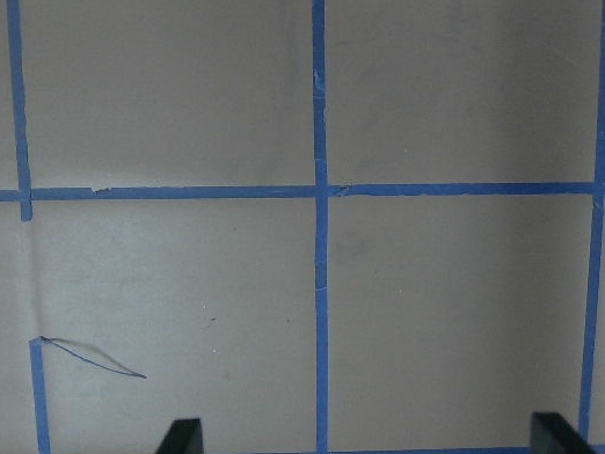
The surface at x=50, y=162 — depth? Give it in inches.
Roughly 17.9 inches
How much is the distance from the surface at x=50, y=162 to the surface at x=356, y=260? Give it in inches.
Roughly 10.5 inches
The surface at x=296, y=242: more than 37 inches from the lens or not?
No
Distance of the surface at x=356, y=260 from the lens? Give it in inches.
Roughly 18.3 inches
